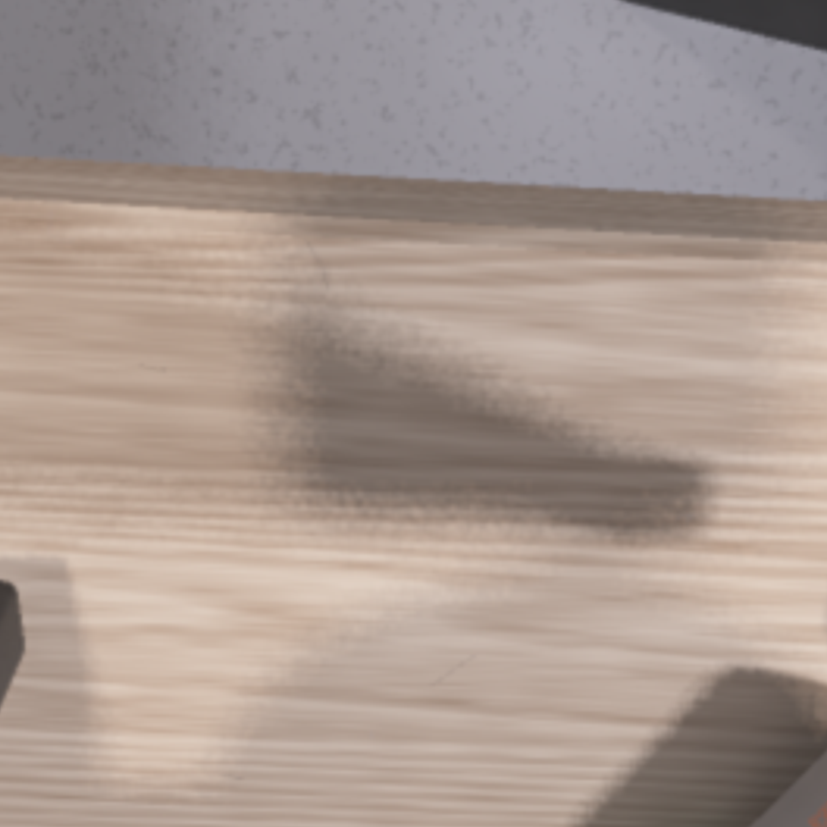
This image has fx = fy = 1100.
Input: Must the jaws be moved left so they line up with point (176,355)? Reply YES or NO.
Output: YES.
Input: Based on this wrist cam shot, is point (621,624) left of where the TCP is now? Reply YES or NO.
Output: NO.
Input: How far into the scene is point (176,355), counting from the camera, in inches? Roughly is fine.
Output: 5 inches.
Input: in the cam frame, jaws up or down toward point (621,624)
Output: Down.
